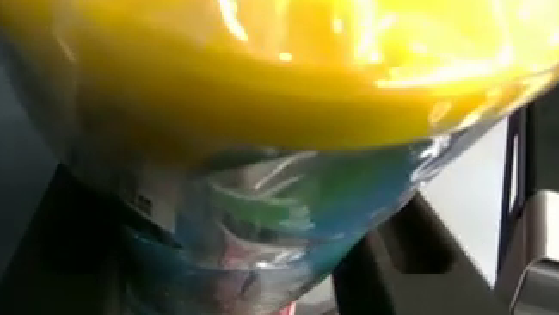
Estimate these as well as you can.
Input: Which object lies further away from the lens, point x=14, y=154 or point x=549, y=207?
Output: For point x=14, y=154 versus point x=549, y=207, the deeper object is point x=549, y=207.
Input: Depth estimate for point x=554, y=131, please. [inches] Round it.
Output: In this image, the depth of point x=554, y=131 is roughly 17 inches.
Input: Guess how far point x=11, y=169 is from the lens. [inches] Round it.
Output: The camera is separated from point x=11, y=169 by 9 inches.
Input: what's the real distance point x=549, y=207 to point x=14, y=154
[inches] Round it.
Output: The straight-line distance between point x=549, y=207 and point x=14, y=154 is 13 inches.
